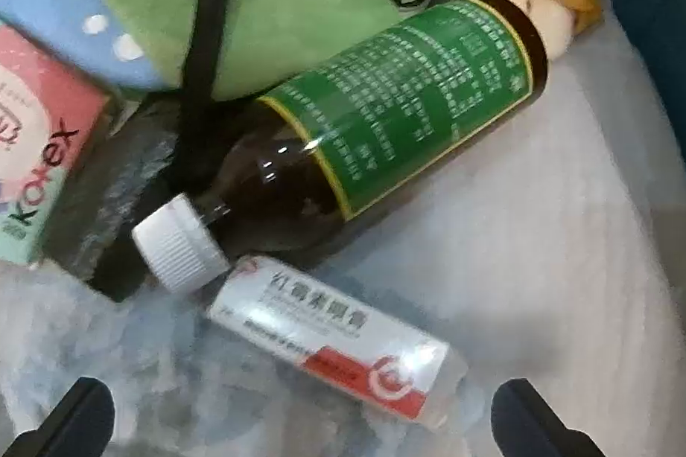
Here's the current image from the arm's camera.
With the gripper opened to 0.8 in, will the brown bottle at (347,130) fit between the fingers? No.
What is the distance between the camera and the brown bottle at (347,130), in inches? 4.8
